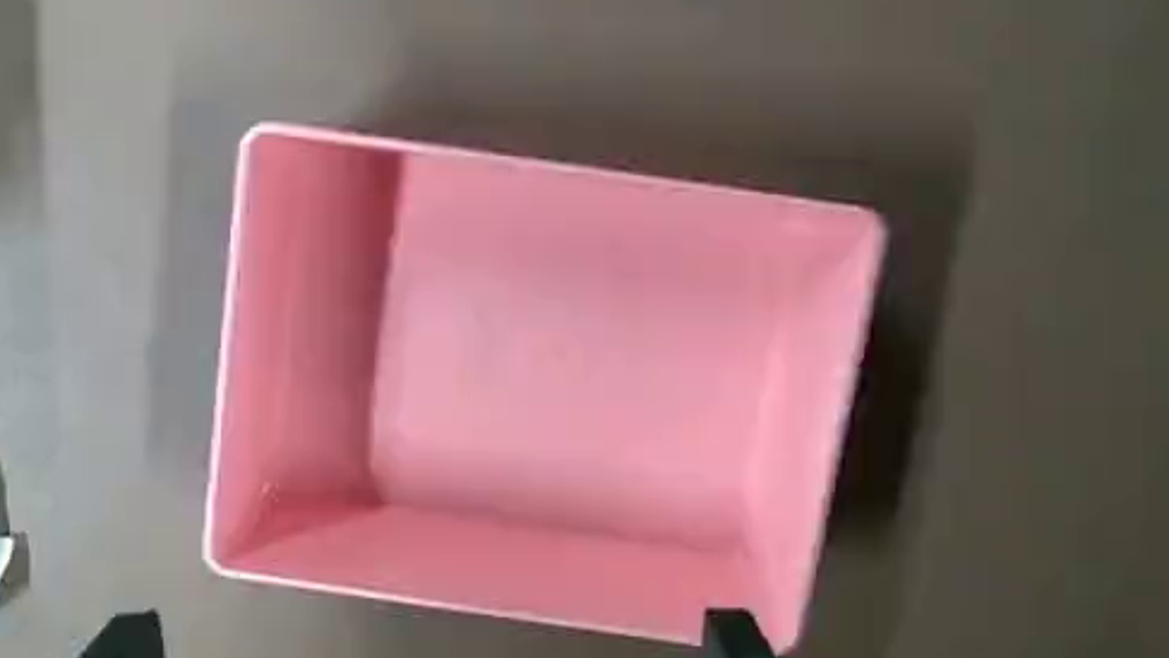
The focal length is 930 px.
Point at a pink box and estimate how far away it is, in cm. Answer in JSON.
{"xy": [529, 387], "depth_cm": 57.5}
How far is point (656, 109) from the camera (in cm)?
54.9
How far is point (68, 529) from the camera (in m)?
0.607
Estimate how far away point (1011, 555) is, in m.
0.586
